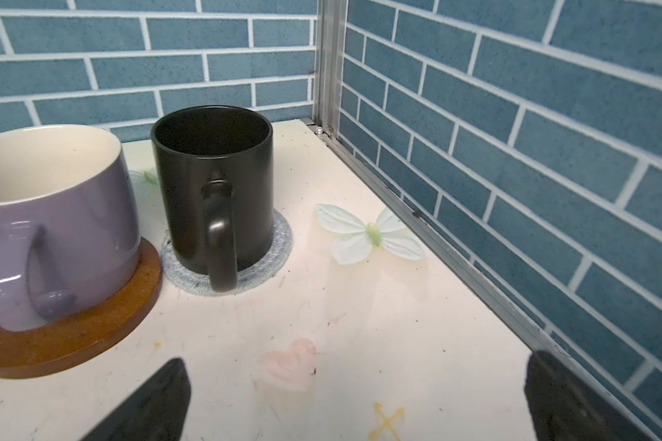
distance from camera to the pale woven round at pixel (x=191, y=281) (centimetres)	26
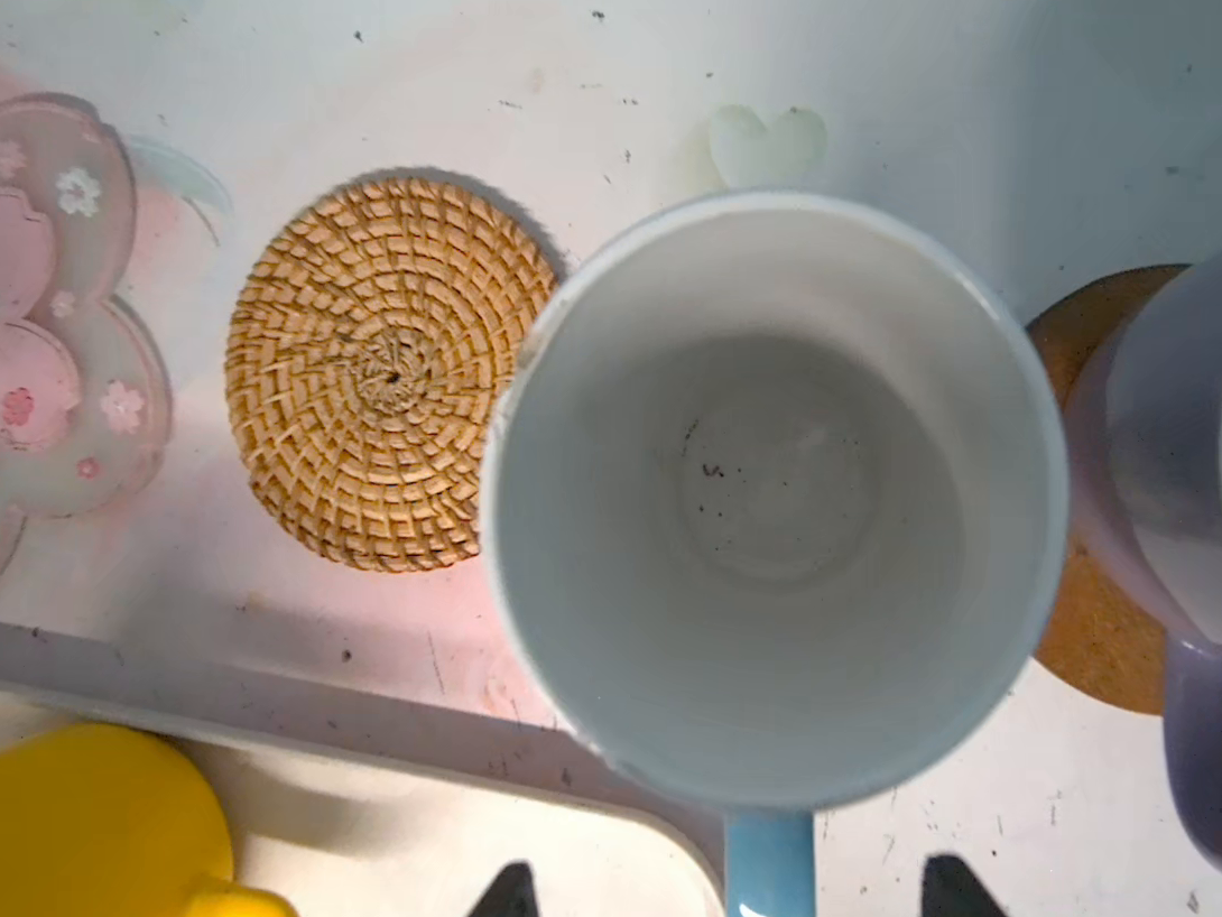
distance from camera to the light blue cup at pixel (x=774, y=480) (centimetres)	21
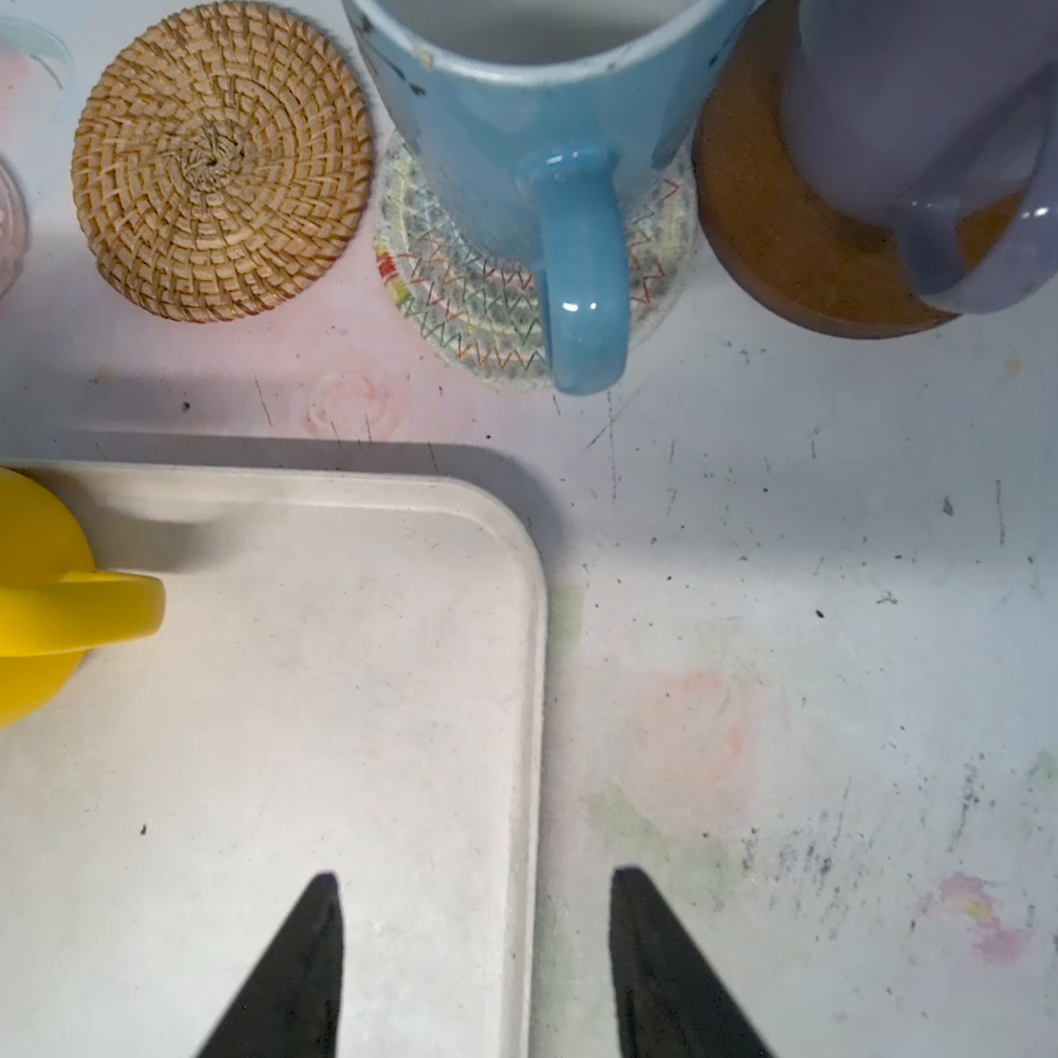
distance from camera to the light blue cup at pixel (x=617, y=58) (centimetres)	10
